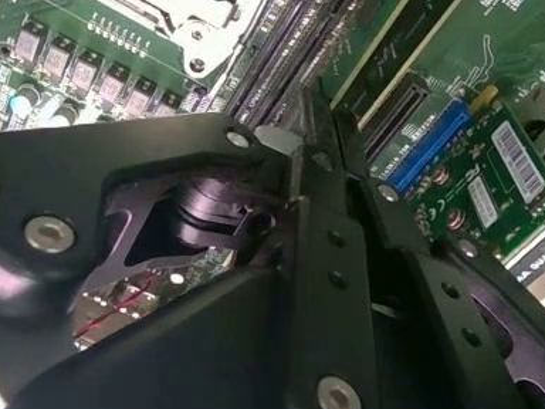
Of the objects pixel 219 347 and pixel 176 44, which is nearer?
pixel 219 347

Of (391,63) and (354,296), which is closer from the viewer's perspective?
(354,296)

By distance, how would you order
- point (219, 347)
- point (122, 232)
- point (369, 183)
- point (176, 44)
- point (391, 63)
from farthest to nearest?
point (176, 44) > point (391, 63) > point (369, 183) > point (122, 232) > point (219, 347)

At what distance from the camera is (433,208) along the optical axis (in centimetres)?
18.4

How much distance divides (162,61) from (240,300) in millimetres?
133

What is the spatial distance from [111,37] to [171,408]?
15.6cm

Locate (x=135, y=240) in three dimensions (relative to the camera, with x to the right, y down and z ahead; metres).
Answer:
(-0.026, 0.007, 0.106)

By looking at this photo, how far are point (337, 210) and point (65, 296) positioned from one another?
5.8 centimetres

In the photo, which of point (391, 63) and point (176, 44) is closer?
point (391, 63)

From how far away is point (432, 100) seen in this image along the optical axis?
0.643 feet

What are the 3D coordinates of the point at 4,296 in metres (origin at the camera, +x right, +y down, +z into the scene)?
(-0.033, 0.011, 0.070)

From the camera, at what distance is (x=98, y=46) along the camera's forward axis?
19.3 centimetres

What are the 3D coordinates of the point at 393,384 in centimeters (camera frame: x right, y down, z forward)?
(1.8, 2.6, 8.3)

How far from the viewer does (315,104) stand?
15.9 cm

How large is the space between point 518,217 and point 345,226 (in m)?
0.07

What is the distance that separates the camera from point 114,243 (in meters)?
0.10

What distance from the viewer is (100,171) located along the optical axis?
3.48 inches

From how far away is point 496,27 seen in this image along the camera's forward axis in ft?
0.58

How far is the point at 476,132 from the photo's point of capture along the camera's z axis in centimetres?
17.9

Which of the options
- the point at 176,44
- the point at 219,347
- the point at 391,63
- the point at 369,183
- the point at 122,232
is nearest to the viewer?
the point at 219,347

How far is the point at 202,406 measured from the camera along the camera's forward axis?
6.7cm

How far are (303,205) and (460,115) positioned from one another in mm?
108
